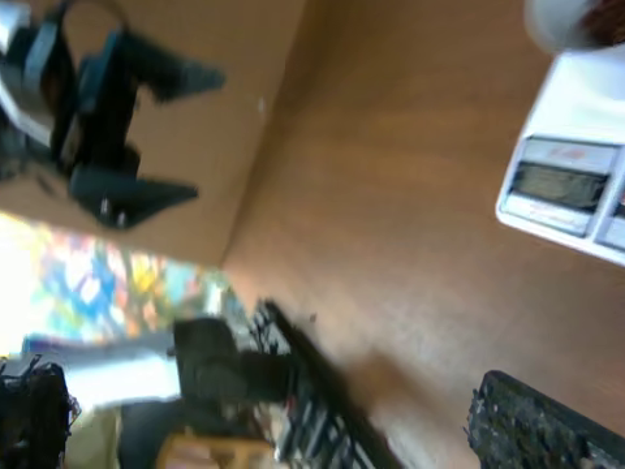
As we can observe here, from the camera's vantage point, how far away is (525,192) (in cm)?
30.6

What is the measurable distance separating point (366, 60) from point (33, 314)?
8.849 ft

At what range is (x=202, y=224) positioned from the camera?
993 millimetres

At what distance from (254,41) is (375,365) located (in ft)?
2.552

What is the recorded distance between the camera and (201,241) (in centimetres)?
100.2

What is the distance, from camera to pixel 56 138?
0.277m

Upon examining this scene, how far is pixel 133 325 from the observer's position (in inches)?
106.49

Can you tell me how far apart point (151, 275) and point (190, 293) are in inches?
11.33

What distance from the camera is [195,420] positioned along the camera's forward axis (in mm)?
1650

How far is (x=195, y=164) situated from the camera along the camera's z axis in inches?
37.51

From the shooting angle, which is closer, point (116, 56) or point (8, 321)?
point (116, 56)

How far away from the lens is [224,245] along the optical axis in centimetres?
102.5

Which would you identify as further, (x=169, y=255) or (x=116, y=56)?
(x=169, y=255)

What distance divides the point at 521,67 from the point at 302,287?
1.227 feet

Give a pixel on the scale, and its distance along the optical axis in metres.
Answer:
[612,176], 0.255 metres

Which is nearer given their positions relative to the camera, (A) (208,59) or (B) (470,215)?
(B) (470,215)

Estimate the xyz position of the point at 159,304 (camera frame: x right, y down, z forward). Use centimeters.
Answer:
(-102.1, 46.4, 273.8)

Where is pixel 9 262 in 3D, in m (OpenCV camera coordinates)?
(-1.809, 0.168, 2.364)
